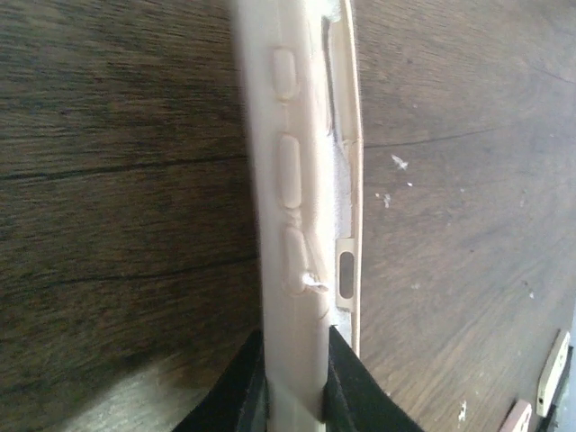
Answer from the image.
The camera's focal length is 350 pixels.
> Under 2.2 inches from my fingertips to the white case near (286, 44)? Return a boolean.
false
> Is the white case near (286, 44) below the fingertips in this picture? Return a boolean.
false
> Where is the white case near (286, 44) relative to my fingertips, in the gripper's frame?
left: 0.1 inches / up: 2.9 inches / forward: 0.3 inches
